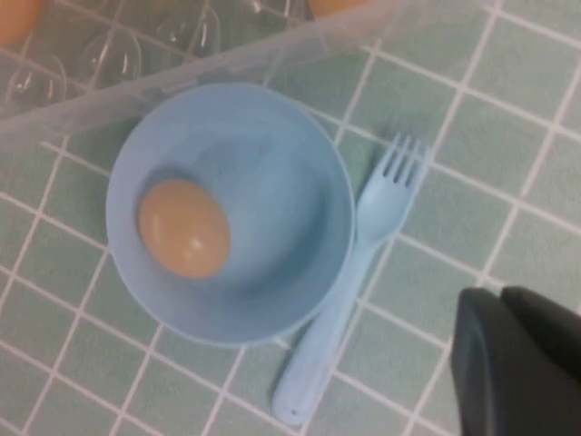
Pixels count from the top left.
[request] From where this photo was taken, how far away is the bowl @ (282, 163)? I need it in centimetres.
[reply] 29.6
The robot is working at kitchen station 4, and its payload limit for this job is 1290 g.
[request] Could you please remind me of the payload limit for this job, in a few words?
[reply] 1290 g
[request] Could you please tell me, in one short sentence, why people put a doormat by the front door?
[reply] People use a doormat to wipe dirt and water off their shoes before going inside.
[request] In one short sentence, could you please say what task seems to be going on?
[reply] The robot seems to be moving eggs between a clear tray and a bowl.
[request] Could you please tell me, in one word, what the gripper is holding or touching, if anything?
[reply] Nothing
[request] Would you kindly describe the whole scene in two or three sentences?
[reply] A light blue bowl with a brown egg inside sits on a greenish-grey tiled surface, with a light blue fork beside it. Along the top edge is part of a clear tray with more orange-brown, egg-like items in it. The dark tip of a gripper shows at the lower right.
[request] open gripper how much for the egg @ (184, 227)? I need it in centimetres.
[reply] 4.2
